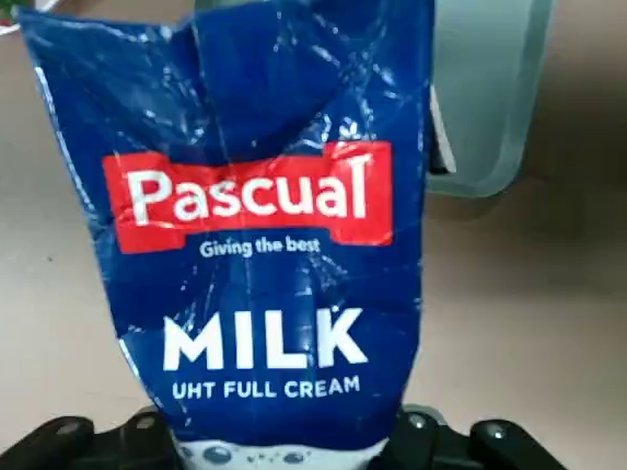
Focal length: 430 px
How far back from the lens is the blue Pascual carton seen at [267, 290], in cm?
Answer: 8.3 centimeters
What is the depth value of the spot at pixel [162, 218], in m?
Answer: 0.081 meters
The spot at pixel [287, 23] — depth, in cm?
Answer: 7.1 centimeters
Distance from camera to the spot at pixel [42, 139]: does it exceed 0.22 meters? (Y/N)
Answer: Y
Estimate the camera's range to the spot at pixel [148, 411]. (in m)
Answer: 0.109 meters
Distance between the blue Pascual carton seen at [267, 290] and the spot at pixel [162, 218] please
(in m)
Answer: 0.024 meters
